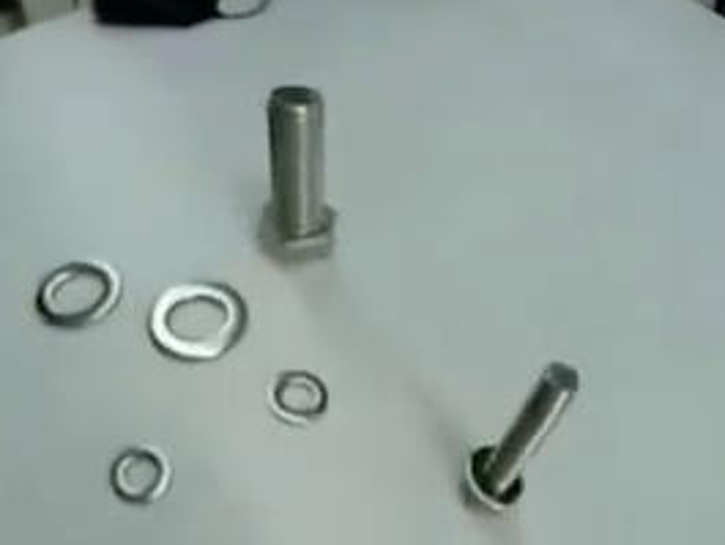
Question: Pixel (198,61) — depth in centimeters?
Answer: 36.6

Question: Please determine whether pixel (187,124) is closer to the camera than pixel (660,431). (yes/no)
Answer: no

Question: What is the direct line distance between pixel (198,61) and pixel (428,535) in centimeters?
Answer: 32.7

Question: Pick the nearer of pixel (165,209) and pixel (482,45).
Answer: pixel (165,209)

Question: Depth to pixel (6,384), please. Answer in centimeters.
Answer: 17.7

Question: What's the camera's distance to pixel (428,535) in centimeters?
Answer: 15.7

